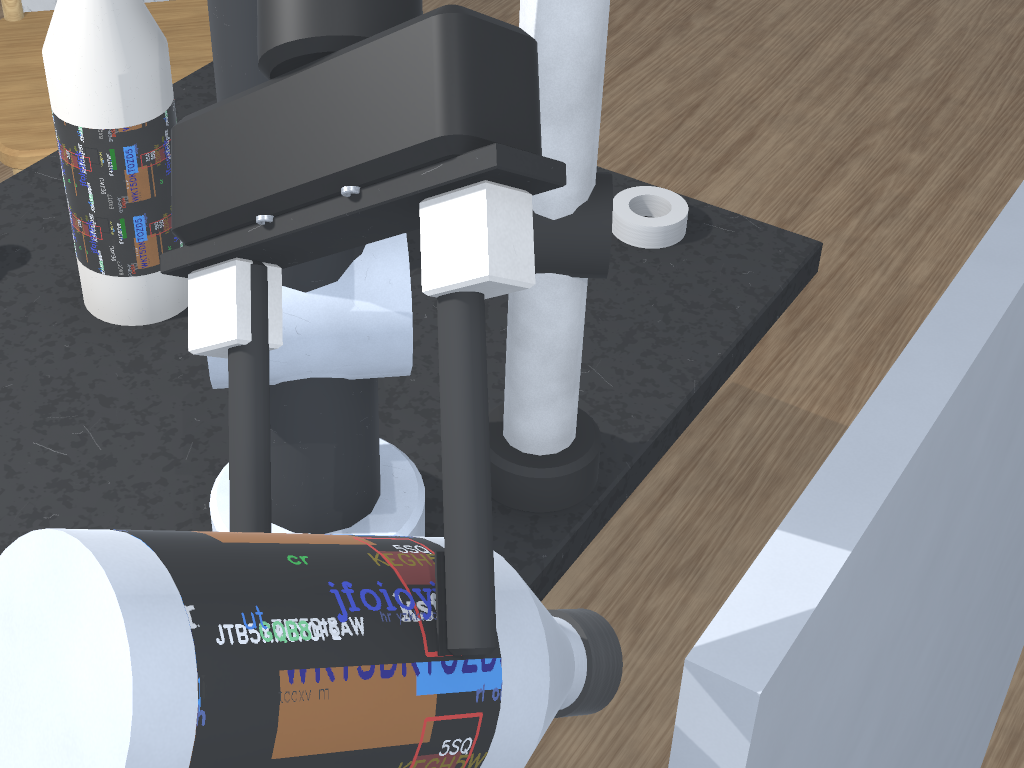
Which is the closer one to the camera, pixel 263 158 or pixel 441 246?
pixel 441 246

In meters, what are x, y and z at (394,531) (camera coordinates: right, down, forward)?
(-0.064, 0.081, 0.851)

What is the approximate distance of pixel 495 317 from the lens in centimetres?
106.9

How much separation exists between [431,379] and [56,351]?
24.8 centimetres

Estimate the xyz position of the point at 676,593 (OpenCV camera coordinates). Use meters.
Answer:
(0.216, 0.275, 2.040)

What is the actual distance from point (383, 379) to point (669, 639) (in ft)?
3.470

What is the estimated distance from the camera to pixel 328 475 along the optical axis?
823 millimetres

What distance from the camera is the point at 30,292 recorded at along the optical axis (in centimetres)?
107.4

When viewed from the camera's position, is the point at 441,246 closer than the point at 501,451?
Yes

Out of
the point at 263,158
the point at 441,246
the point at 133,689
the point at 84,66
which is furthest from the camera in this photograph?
the point at 84,66

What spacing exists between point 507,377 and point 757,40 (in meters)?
2.599

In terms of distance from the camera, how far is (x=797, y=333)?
2.500 m

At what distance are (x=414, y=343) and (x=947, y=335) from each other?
0.594 m

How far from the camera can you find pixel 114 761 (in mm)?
301

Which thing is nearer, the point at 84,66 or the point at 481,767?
the point at 481,767

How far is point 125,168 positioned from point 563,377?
31.8 cm

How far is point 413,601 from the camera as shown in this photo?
36.0 centimetres

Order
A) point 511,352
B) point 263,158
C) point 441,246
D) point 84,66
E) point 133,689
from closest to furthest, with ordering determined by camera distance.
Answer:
point 133,689, point 441,246, point 263,158, point 511,352, point 84,66

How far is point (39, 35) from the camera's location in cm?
222.4

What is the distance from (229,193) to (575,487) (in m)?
0.525

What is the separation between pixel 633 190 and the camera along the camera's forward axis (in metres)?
1.170

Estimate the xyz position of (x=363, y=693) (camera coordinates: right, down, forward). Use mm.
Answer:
(-32, 68, 340)

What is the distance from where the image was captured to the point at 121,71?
93.5cm
